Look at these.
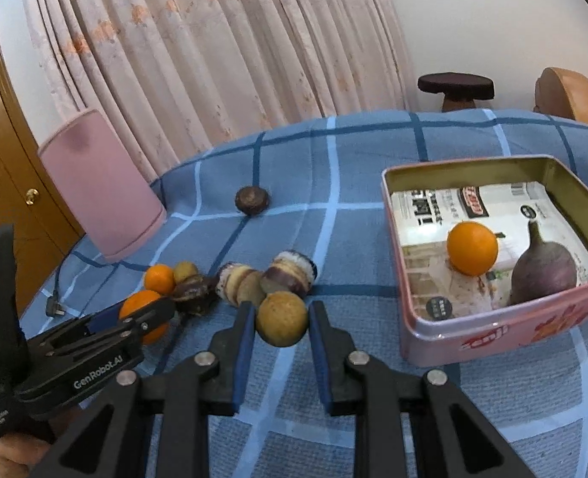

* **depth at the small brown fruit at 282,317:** 0.11 m.
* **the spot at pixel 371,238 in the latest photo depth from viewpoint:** 0.22 m.
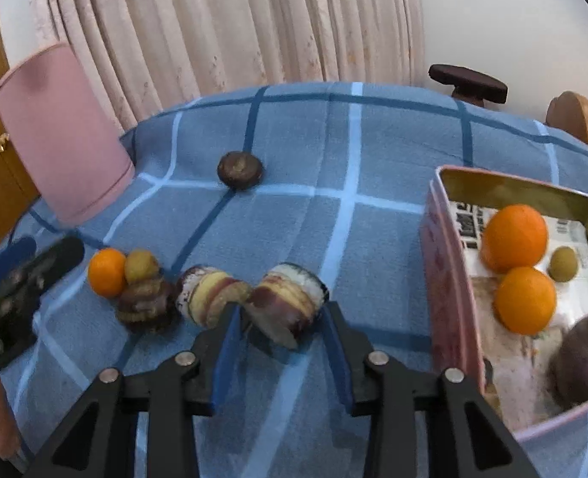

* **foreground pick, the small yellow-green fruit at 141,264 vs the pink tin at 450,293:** The pink tin.
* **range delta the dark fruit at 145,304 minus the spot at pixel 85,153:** -0.09 m.
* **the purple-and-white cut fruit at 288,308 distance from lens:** 0.11 m.
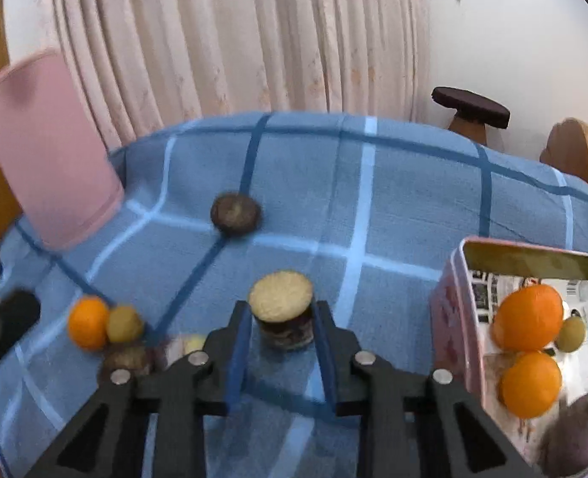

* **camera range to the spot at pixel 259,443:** 0.10 m.
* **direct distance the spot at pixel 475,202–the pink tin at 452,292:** 0.10 m.
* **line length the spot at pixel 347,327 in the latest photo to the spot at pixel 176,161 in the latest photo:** 0.23 m.
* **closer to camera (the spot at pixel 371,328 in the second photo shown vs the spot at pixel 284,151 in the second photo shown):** The spot at pixel 371,328 in the second photo shown.
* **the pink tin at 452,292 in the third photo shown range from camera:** 0.11 m.
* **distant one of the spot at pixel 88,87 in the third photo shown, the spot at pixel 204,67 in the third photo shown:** The spot at pixel 204,67 in the third photo shown.
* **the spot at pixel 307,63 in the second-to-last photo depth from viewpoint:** 1.04 m.
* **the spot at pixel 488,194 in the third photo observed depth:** 0.17 m.
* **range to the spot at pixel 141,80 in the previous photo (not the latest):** 0.66 m.
